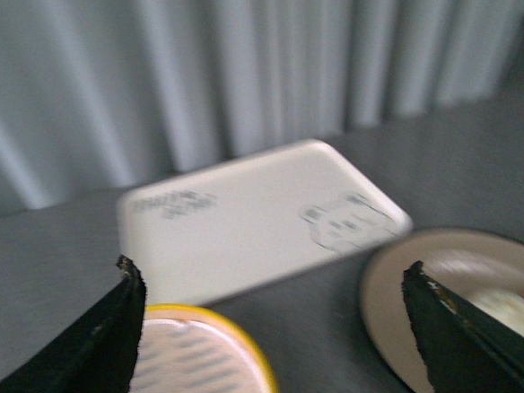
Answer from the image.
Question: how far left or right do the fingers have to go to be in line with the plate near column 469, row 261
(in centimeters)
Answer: 24.6 to the right

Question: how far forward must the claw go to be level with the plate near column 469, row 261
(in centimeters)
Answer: 22.9

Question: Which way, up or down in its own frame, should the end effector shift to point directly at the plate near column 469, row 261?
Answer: down

